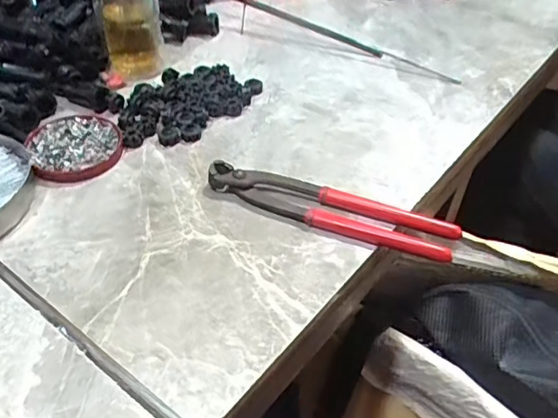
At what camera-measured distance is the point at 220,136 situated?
0.50 metres

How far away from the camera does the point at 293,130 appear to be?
522 mm

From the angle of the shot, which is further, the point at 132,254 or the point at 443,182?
the point at 443,182

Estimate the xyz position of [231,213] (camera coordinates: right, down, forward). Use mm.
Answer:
(-38, 3, 436)

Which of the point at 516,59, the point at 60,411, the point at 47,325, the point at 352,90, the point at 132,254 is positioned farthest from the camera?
the point at 516,59

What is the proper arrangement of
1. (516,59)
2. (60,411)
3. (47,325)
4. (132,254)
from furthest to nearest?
(516,59)
(132,254)
(47,325)
(60,411)

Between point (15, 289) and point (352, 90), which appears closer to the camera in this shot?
point (15, 289)

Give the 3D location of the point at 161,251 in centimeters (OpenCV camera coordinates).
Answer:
(-8.7, 3.1, 40.5)

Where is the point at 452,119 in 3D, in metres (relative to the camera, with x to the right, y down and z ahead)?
(0.168, -0.086, 0.526)

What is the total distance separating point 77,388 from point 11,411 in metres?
0.04

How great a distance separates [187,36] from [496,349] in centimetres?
48.3

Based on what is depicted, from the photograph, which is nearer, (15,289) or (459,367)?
(15,289)

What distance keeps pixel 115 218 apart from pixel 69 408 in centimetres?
15.6

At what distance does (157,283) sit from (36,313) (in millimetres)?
80

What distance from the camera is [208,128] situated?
51.2 centimetres

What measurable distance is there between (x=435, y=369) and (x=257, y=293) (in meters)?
0.28

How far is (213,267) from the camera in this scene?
1.294 feet

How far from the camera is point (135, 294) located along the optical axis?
1.231ft

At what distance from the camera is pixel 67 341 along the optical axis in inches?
13.69

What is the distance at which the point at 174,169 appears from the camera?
0.47 metres

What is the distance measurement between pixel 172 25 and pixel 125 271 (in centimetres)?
34.7

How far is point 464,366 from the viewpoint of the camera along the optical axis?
0.57m

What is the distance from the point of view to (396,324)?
2.030 ft
